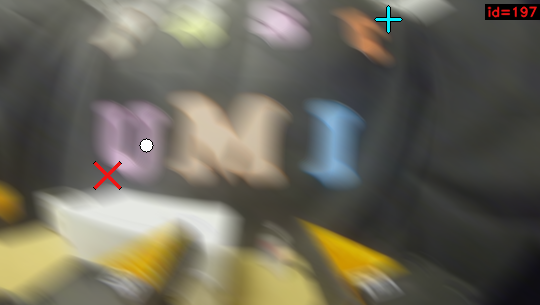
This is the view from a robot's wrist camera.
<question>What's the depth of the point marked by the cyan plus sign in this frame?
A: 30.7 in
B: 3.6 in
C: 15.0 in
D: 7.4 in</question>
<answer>A</answer>
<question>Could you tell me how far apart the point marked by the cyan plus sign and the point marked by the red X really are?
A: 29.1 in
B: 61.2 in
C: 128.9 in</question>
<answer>B</answer>
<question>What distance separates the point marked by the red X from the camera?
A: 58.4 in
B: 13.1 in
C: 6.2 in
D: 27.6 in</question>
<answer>D</answer>
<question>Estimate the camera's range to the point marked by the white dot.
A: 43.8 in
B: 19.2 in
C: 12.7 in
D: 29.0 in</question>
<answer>D</answer>
